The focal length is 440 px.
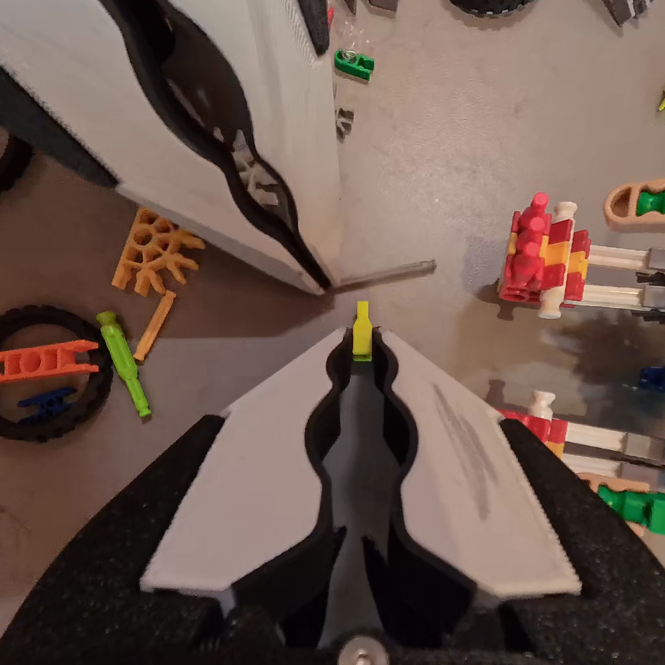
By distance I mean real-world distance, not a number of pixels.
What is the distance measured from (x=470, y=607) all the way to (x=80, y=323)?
0.477ft

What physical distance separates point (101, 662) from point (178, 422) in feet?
0.336

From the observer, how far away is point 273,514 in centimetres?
7.2

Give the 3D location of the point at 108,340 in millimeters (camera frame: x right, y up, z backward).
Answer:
(-73, -4, -153)

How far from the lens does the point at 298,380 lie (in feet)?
0.355

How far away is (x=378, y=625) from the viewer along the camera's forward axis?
0.134 meters

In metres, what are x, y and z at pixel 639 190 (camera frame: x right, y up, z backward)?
(0.066, 0.030, -0.094)

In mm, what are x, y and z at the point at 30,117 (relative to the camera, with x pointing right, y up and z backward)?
(-64, 45, -107)

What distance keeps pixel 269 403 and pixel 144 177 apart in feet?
0.209

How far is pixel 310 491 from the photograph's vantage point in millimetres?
76

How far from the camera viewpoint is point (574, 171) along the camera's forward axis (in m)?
0.164

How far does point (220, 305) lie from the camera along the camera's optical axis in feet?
0.526

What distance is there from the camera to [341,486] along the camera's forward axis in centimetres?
14.5

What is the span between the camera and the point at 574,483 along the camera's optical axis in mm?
75

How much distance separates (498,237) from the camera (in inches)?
6.33
